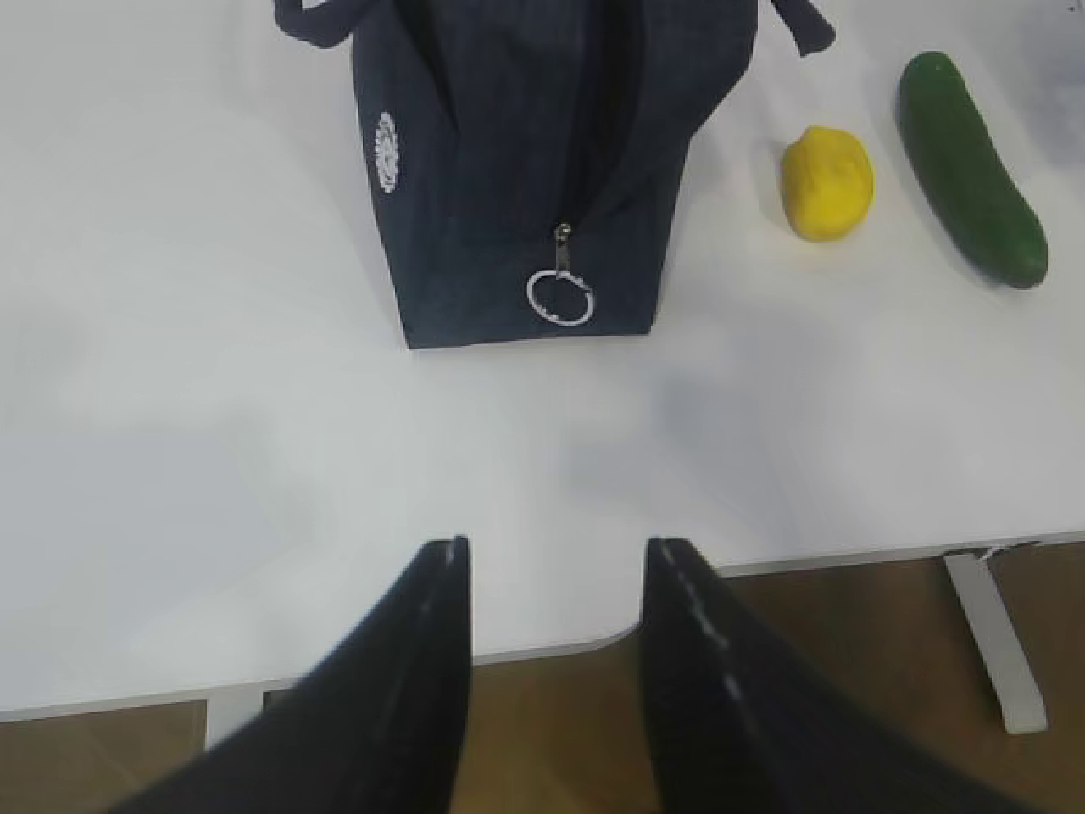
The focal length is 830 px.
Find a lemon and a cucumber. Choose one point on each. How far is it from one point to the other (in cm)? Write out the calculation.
Lemon: pixel (826, 180), depth ≈ 44.9 cm
Cucumber: pixel (970, 167), depth ≈ 45.5 cm
Difference across the image ≈ 8.0 cm
Depth difference = 45.5 − 44.9 = 0.6 cm
Straight-line distance = √(difference across the image² + depth difference²) = √(8.0² + 0.6²) = 8.0 cm
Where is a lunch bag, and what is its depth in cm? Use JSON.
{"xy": [526, 163], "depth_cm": 31.2}
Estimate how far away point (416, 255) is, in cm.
37.0
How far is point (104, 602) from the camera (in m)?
0.332
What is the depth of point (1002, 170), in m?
0.456
